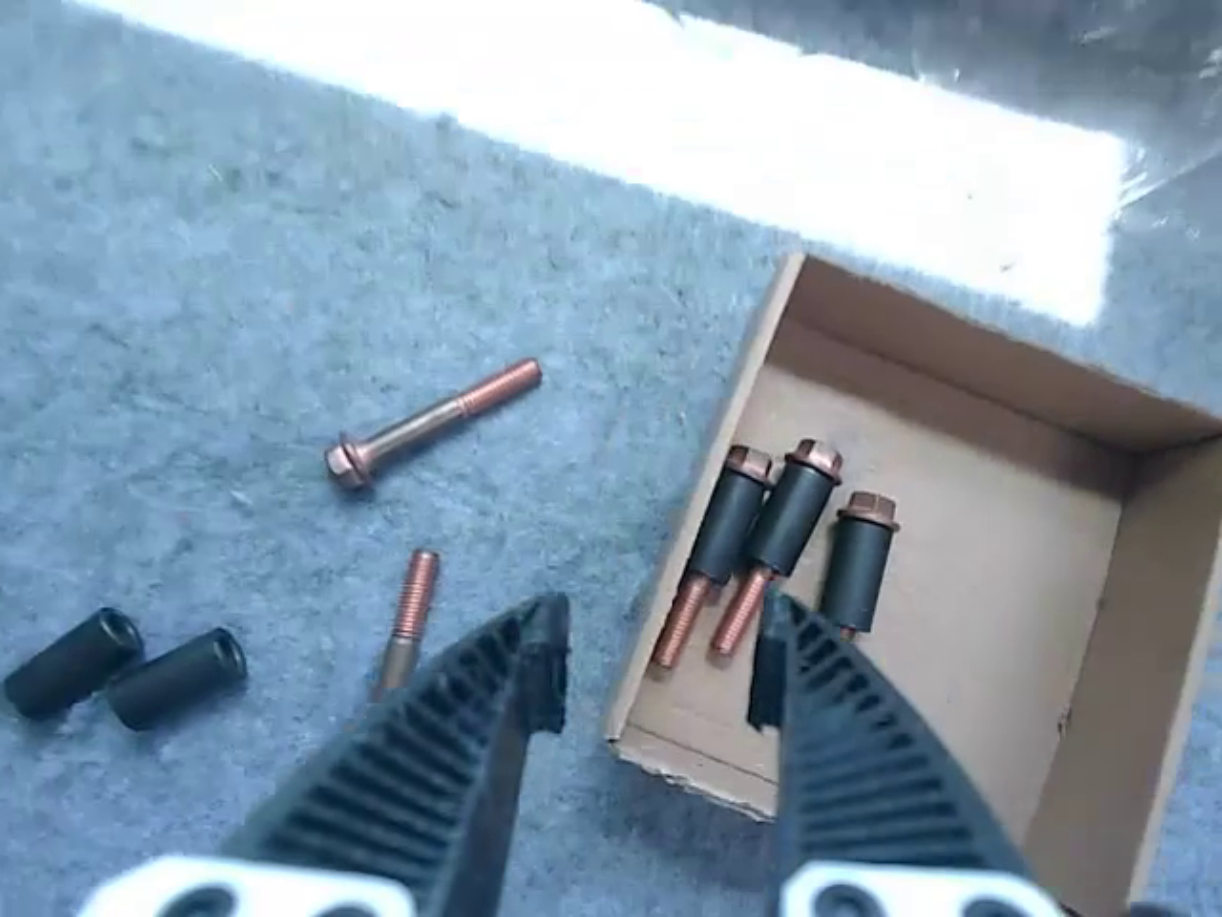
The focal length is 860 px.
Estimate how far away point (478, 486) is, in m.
0.292
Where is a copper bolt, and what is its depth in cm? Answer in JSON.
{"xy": [354, 459], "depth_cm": 27.5}
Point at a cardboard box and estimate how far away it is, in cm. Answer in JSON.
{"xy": [1045, 619], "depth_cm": 29.7}
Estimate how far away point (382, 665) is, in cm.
27.5
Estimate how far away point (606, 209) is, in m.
0.311
